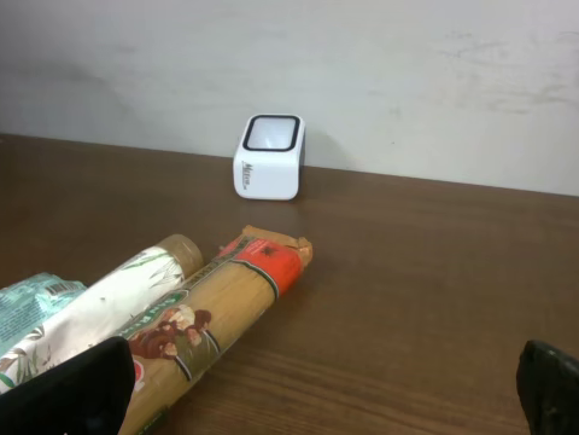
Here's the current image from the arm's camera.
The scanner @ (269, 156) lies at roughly 56 cm from the camera.
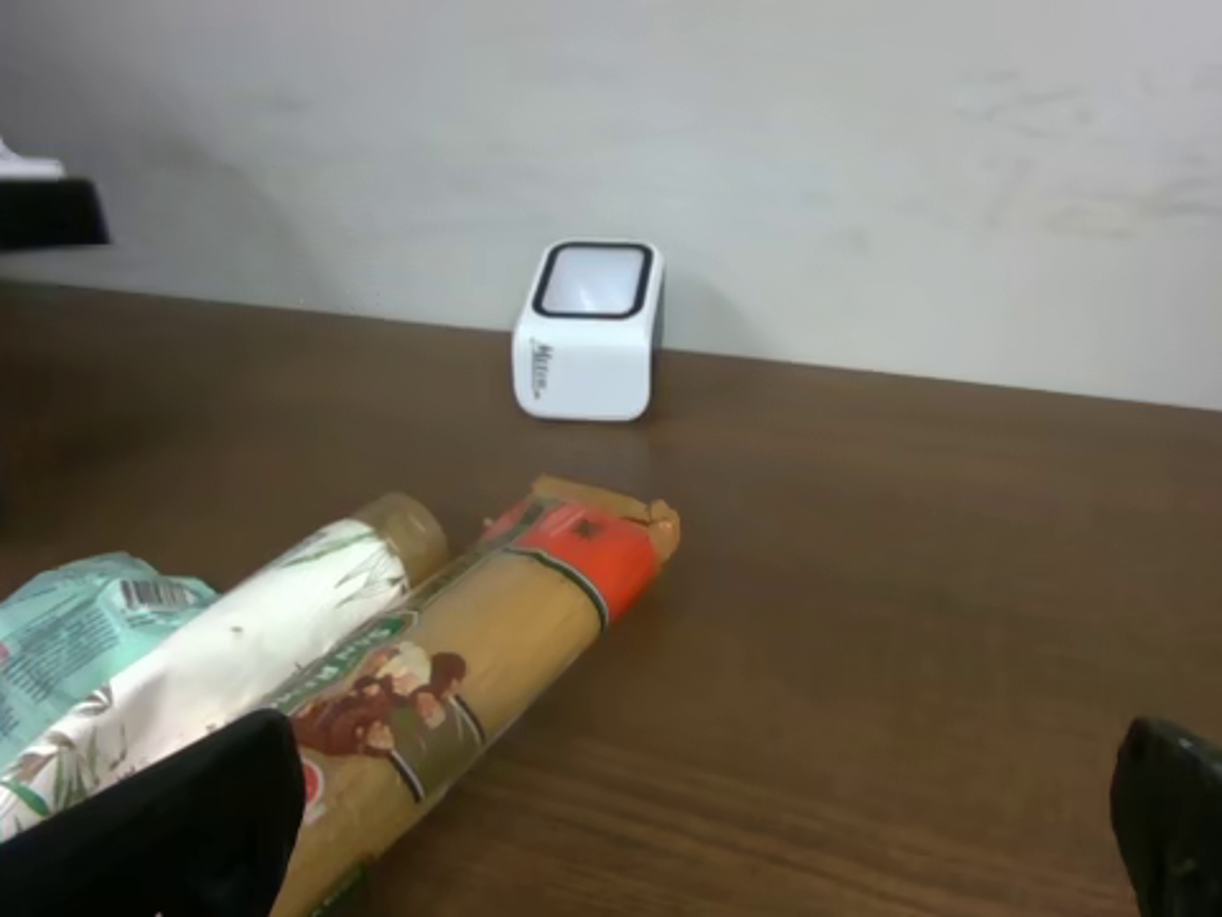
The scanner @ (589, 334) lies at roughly 55 cm from the camera.
